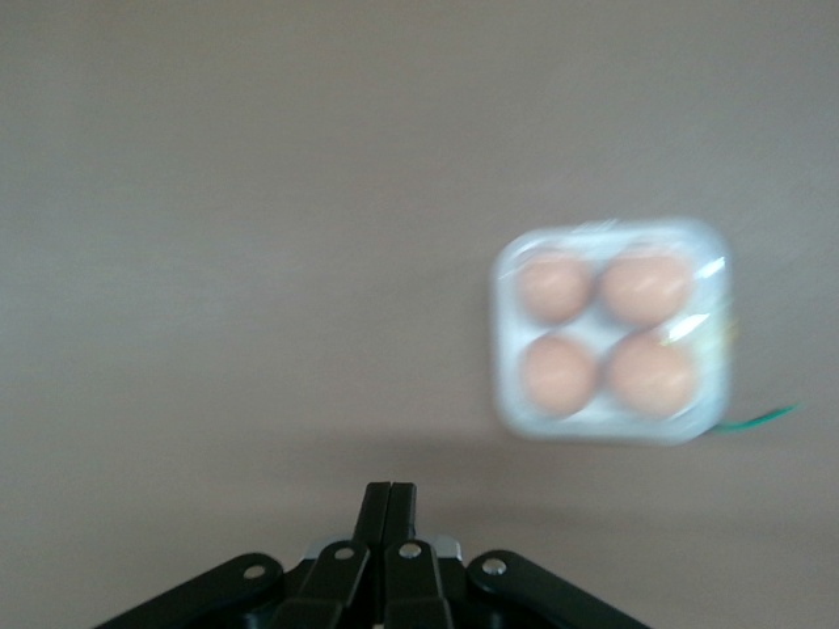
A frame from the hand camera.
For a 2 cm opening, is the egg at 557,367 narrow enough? no
